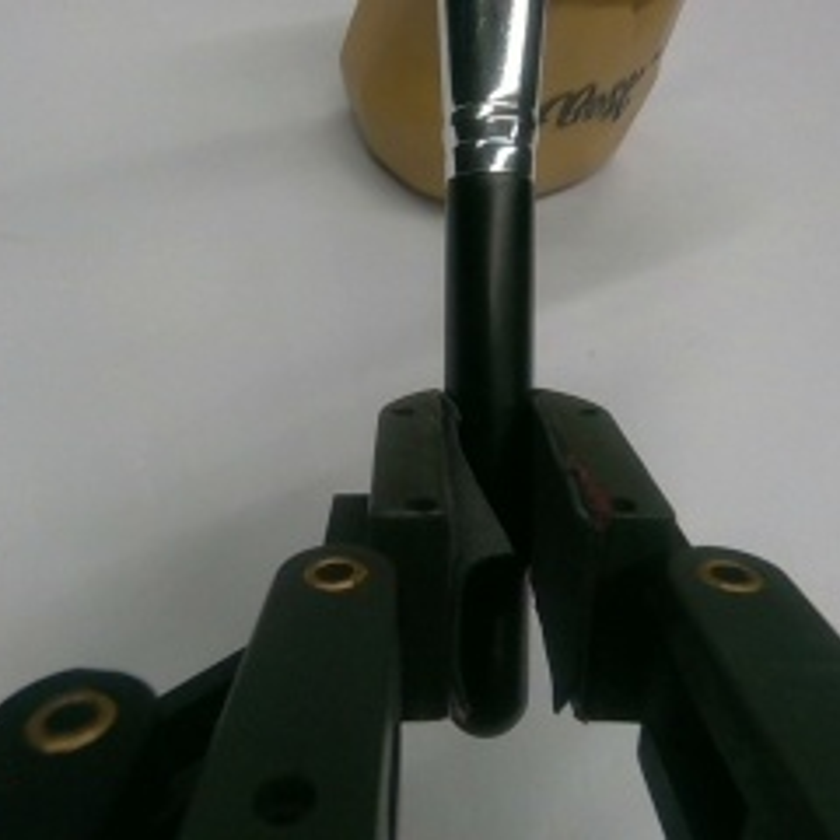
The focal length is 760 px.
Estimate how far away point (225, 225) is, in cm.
18.8
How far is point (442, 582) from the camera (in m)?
0.072
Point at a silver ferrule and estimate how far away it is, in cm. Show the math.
Position in the image: (477, 152)
Opposite edges: (446, 89), (537, 89)
Size in pixels = 537 − 446 = 91 px
True size ≈ 1.0 cm
Depth = focal length × true size / size in pixels = 760 × 1.0 / 91 = 8.4 cm
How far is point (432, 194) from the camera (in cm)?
20.1
